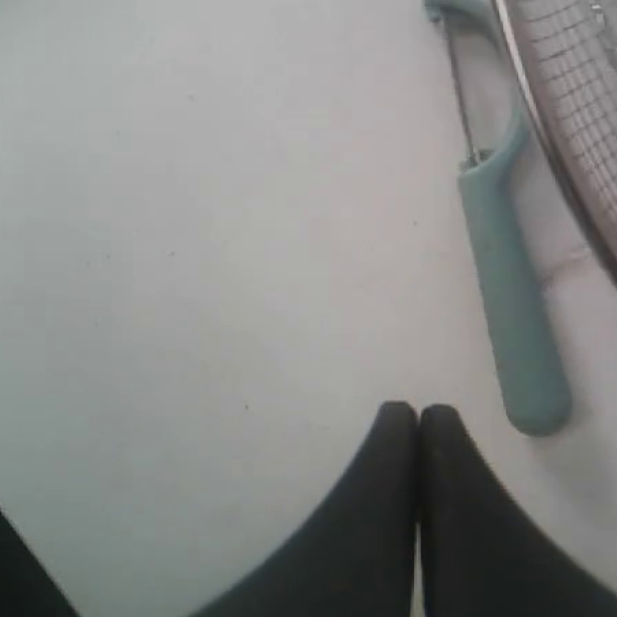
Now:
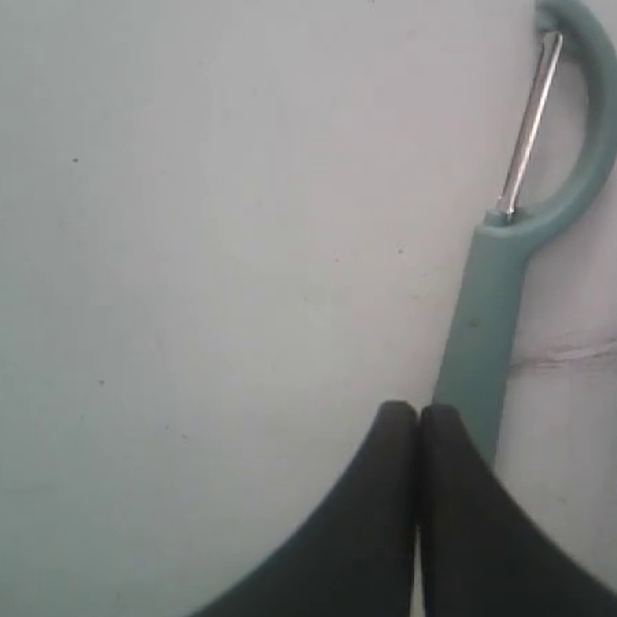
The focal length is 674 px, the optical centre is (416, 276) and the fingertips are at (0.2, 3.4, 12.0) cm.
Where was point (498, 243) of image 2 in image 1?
[474, 178]
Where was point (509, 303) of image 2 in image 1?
[505, 220]
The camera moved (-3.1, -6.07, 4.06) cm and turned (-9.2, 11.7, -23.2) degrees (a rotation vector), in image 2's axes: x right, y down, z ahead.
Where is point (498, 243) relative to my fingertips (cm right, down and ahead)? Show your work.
In image 1: (474, 178)
Lens distortion: small
With the camera's turn undone = (474, 178) rotated by (9.2, -11.7, 23.2) degrees = (396, 71)
Shift in y = 71 - 243 = -172 px
Pixels from centre = 71 - 276 = -205 px
Depth = (focal length × move down - pixels from centre × move ahead) / shift = (674 × (-6.07) - (-205) × 4.06) / (-172) = (-4091.18 - (-832.3)) / (-172) = -3258.88 / (-172) = 18.9 cm
Right of the camera = (x - centre x) × depth / focal length = (498 - 416) × 18.9 / 674 = 2.3 cm
Down from the camera = (y - centre y) × depth / focal length = (243 - 276) × 18.9 / 674 = -0.9 cm
From the fingertips = (right, down, depth) - fingertips = (2.3, -0.9, 18.9) - (0.2, 3.4, 12.0) = (2.1, -4.3, 6.9) cm
Is that point where the fingertips would close? no
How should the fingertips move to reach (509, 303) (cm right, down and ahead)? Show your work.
In image 1: (505, 220)
Lens distortion: small
With the camera's turn undone = (505, 220) rotated by (9.2, -11.7, 23.2) degrees = (408, 125)
Shift in y = 125 - 303 = -178 px
Pixels from centre = 125 - 276 = -151 px
Depth = (focal length × move down - pixels from centre × move ahead) / shift = (674 × (-6.07) - (-151) × 4.06) / (-178) = (-4091.18 - (-613.06)) / (-178) = -3478.12 / (-178) = 19.5 cm
Right of the camera = (x - centre x) × depth / focal length = (509 - 416) × 19.5 / 674 = 2.7 cm
Down from the camera = (y - centre y) × depth / focal length = (303 - 276) × 19.5 / 674 = 0.8 cm
From the fingertips = (right, down, depth) - fingertips = (2.7, 0.8, 19.5) - (0.2, 3.4, 12.0) = (2.5, -2.6, 7.5) cm
Is that point where the fingertips would close? no
